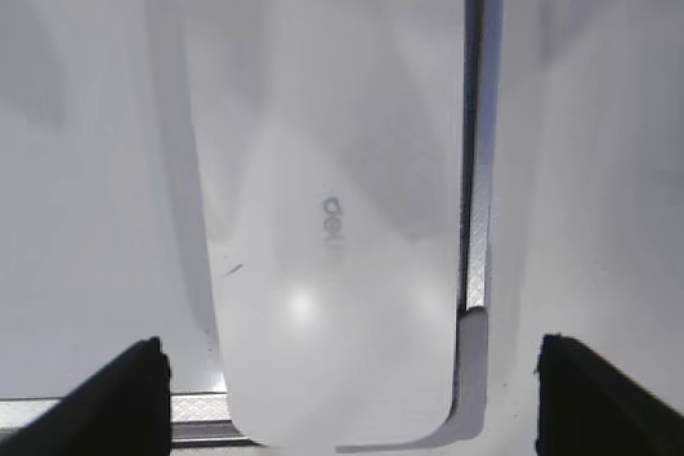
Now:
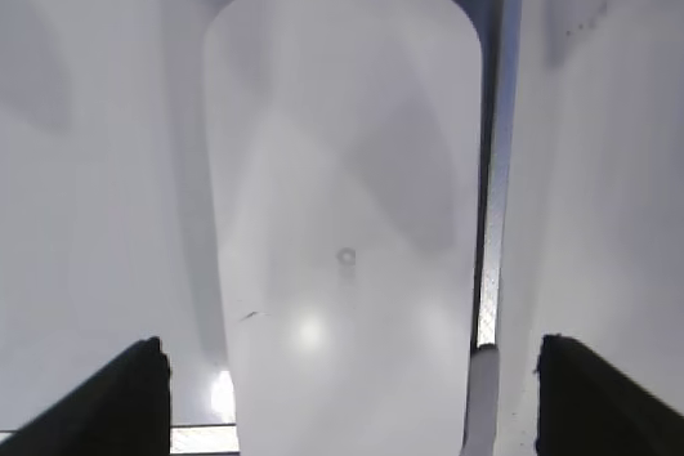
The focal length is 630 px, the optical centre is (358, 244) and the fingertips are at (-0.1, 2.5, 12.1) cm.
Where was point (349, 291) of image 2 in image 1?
[336, 266]
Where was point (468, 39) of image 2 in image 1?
out of view
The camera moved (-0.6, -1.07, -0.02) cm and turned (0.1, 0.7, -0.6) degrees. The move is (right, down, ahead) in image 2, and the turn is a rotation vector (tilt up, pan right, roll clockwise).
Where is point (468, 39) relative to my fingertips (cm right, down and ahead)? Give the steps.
In image 1: out of view, so can't triangulate
Depth ~ 14.3 cm
Right of the camera = (x - centre x) * depth / focal length = (468 - 358) * 14.3 / 630 = 2.5 cm
Down from the camera = (y - centre y) * depth / focal length = (39 - 244) * 14.3 / 630 = -4.7 cm
From the fingertips = (right, down, depth) - fingertips = (2.5, -4.7, 14.3) - (-0.1, 2.5, 12.1) = (2.6, -7.2, 2.2) cm
Between the fingers? no
